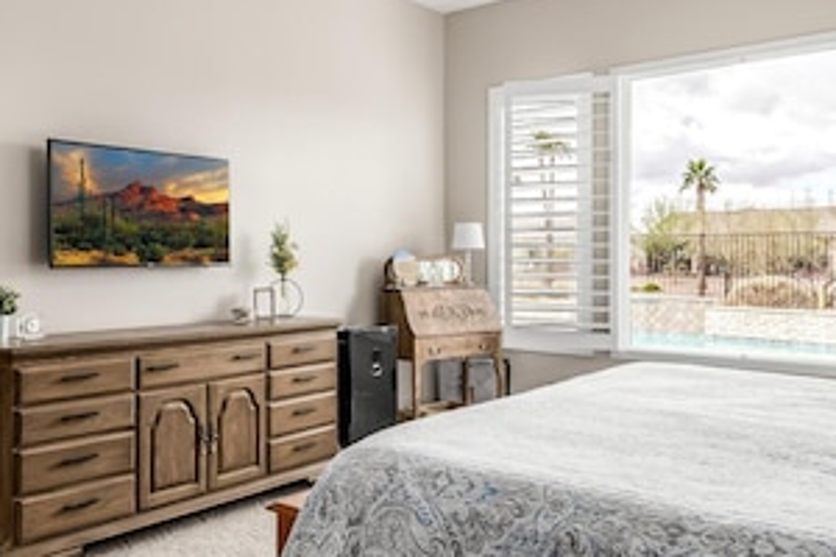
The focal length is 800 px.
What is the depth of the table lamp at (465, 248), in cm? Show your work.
Opposite edges: (467, 221), (467, 283)
Real size ≈ 40.3 cm
Size in the image = 283 - 221 = 62 px
Depth = focal length * real size / size in the image = 800 * 40.3 / 62 = 520.0 cm
